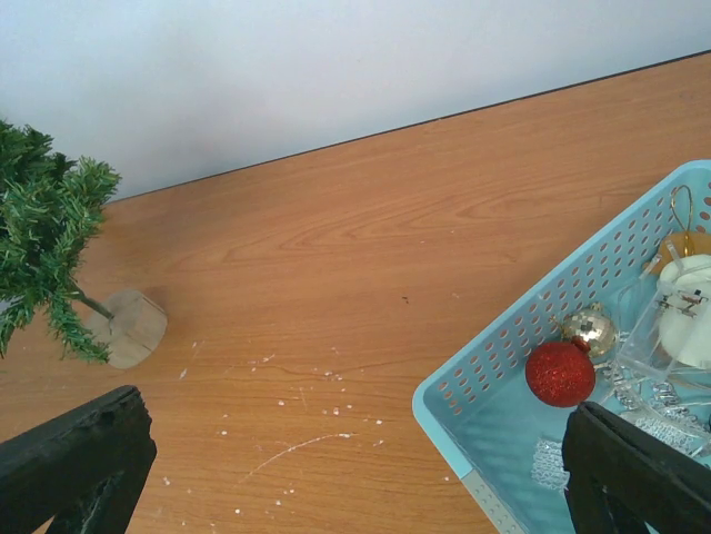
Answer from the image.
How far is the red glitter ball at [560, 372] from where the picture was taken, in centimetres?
31.0
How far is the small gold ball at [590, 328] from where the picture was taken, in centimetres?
33.4
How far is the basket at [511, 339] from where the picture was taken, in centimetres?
33.0
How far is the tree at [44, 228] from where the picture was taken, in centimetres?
43.8
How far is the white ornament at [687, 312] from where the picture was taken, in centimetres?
32.8
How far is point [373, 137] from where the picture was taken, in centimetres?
66.2
